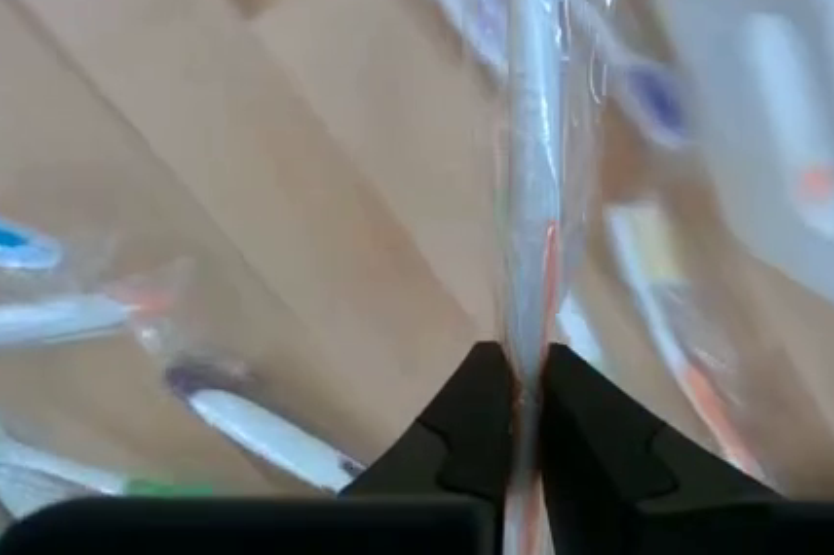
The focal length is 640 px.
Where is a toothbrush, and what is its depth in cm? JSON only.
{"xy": [203, 386], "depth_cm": 19.6}
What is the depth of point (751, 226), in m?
0.217
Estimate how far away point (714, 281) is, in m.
0.219
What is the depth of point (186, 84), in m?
0.177
